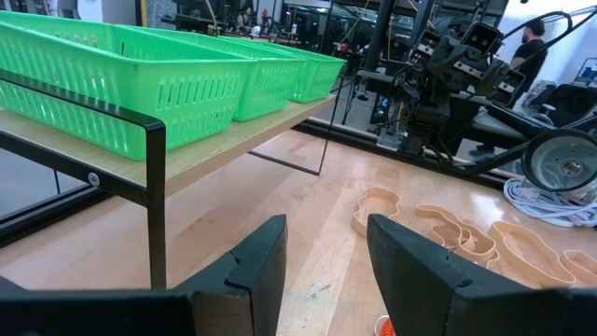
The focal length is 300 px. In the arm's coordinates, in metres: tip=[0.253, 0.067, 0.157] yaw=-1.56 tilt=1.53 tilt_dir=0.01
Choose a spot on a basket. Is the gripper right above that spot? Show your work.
Basket: at (173, 79)
Where the gripper would land: below the picture
Error right in the picture: about -0.084 m
Error up in the picture: about 0.068 m
Picture right, in the arm's axes = (cos(yaw), sin(yaw)) = (cos(-1.56), sin(-1.56)) = (0.011, -1.000)
Picture up, in the arm's axes = (-sin(yaw), cos(yaw)) = (1.000, 0.011)
Move = error right * picture right + error up * picture up = -0.084 * (0.011, -1.000) + 0.068 * (1.000, 0.011) = (0.067, 0.085) m
New position = tip + move = (0.253, 0.067) + (0.067, 0.085) = (0.320, 0.152) m
Length of the move = sqrt(0.067^2 + 0.085^2) = 0.108 m
Lined up (within 0.02 m)? 0.108 >= 0.02, so no
